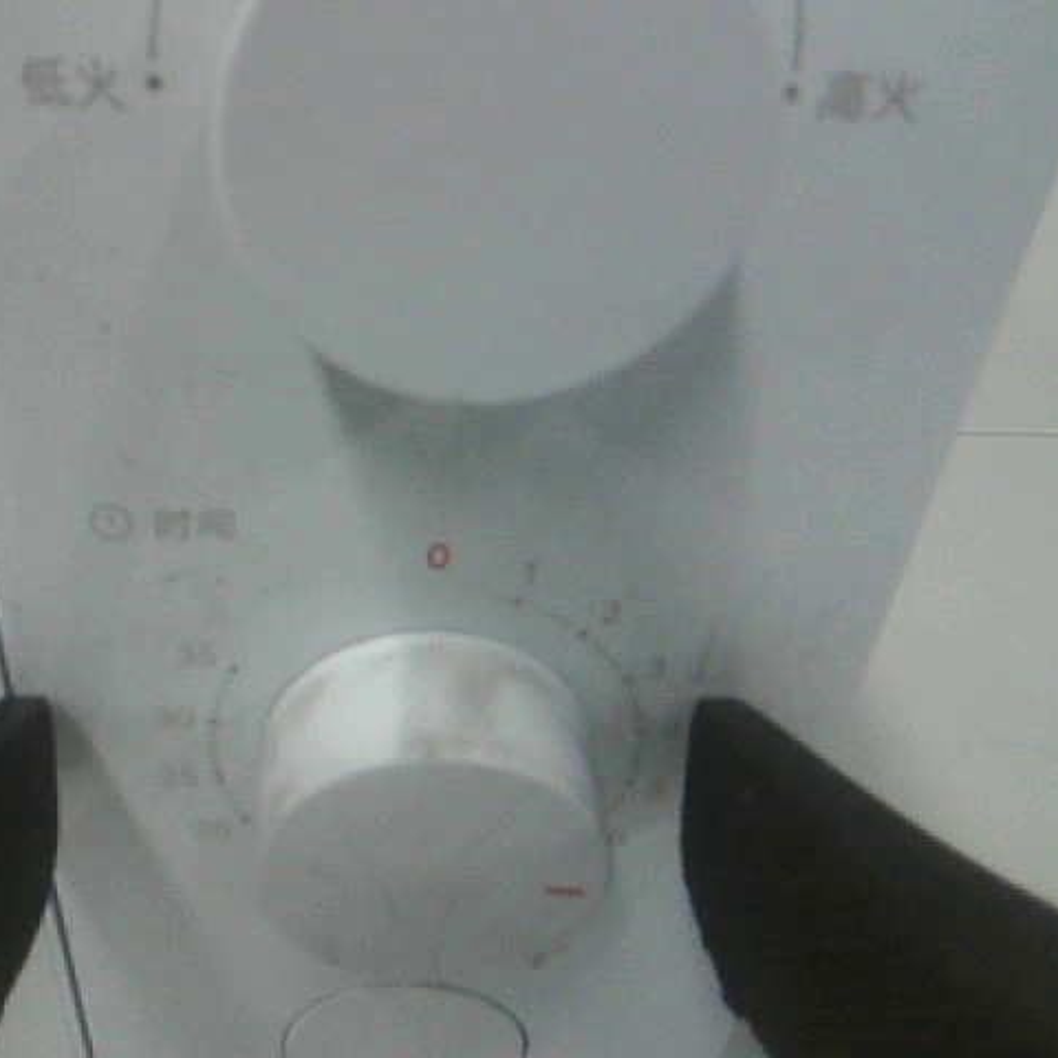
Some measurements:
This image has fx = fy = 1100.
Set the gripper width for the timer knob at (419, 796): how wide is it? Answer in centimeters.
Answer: Roughly 3.4 cm.
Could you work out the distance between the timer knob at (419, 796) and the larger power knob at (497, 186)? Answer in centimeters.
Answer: Straight line: 6.0 cm.
